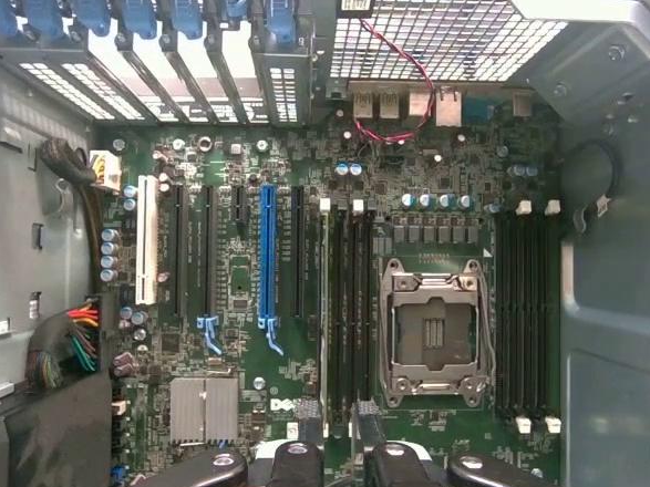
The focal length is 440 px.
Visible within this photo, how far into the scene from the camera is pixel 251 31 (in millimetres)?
198

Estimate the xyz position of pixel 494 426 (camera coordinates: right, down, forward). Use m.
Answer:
(0.119, 0.129, 0.303)

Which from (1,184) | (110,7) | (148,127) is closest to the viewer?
(110,7)

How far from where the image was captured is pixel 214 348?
281 millimetres

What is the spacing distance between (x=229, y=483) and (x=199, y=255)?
0.223 meters

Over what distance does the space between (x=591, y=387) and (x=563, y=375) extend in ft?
0.094

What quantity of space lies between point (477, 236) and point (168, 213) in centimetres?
21.6

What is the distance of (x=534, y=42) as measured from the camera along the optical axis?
0.228 meters

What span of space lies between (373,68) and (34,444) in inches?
10.33

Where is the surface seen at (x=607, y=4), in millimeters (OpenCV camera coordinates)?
(115, -98, 181)

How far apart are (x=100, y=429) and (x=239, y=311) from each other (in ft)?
0.360

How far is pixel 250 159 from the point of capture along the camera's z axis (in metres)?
0.306

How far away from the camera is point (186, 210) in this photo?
0.978 ft

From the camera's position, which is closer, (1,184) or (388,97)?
(1,184)

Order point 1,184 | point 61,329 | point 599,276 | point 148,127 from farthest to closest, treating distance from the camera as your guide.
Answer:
point 148,127
point 599,276
point 61,329
point 1,184

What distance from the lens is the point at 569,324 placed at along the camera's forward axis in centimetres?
30.2

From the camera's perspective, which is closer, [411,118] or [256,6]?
[256,6]

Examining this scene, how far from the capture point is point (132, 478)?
0.289 metres

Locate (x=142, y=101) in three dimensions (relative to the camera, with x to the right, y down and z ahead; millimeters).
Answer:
(-110, -86, 261)

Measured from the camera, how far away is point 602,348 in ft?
0.878

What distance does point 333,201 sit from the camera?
0.302 metres

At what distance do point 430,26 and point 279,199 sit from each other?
5.70 inches

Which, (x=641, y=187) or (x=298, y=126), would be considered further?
(x=298, y=126)
